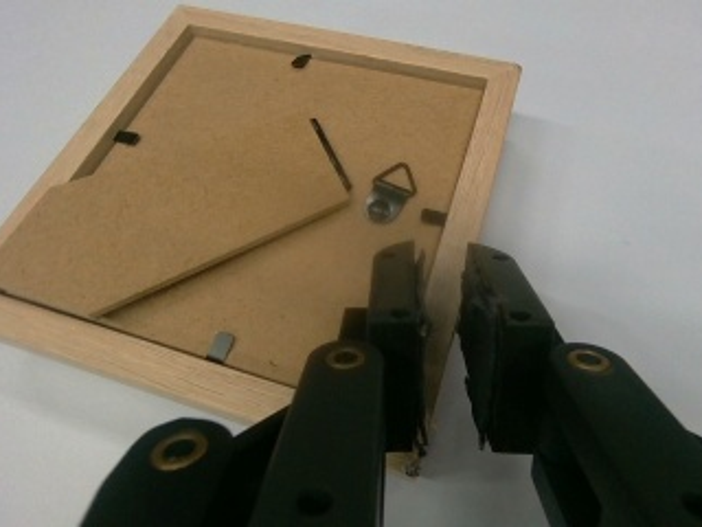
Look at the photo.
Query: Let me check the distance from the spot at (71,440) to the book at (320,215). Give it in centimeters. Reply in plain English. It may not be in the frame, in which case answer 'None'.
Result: None
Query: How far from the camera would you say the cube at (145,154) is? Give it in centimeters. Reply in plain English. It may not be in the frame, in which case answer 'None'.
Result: None
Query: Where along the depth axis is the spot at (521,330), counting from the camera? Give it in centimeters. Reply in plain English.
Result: 7.1 cm from the camera.
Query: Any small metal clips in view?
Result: Yes
